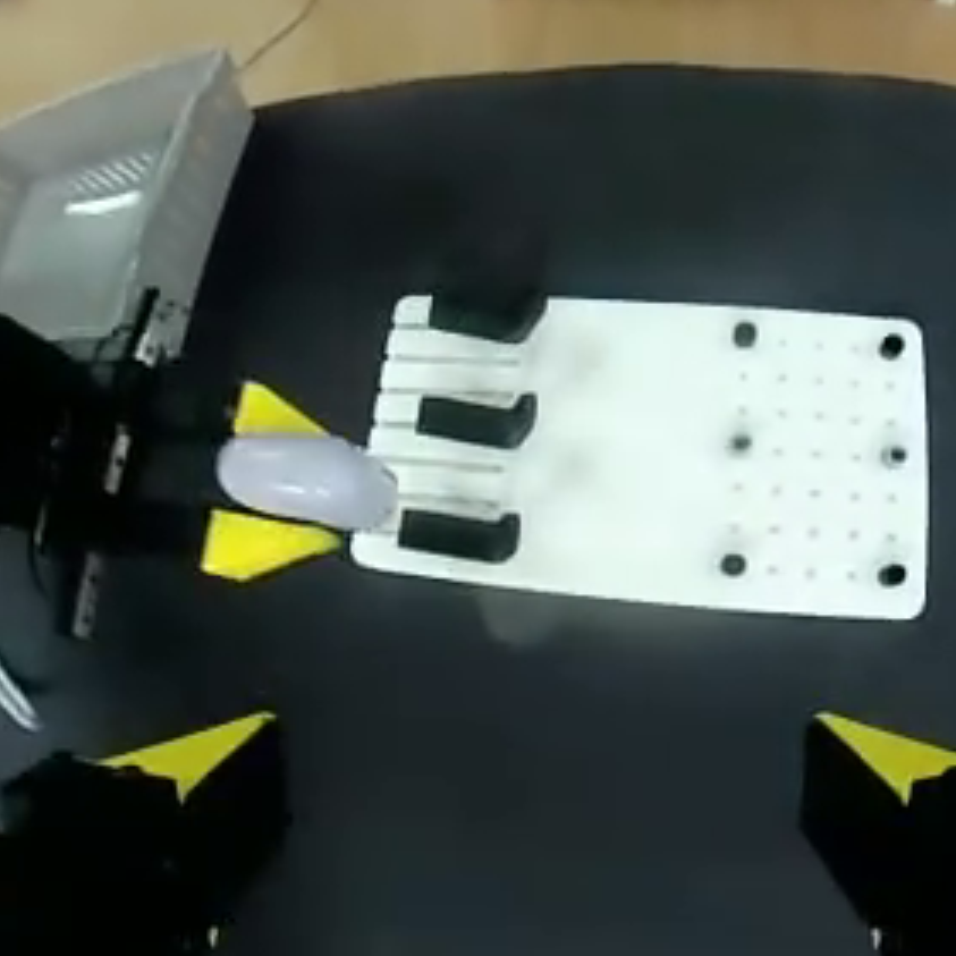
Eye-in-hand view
How much is the width of the white board at (695, 467)?
1: 15.8cm
2: 29.2cm
=> 1: 15.8cm
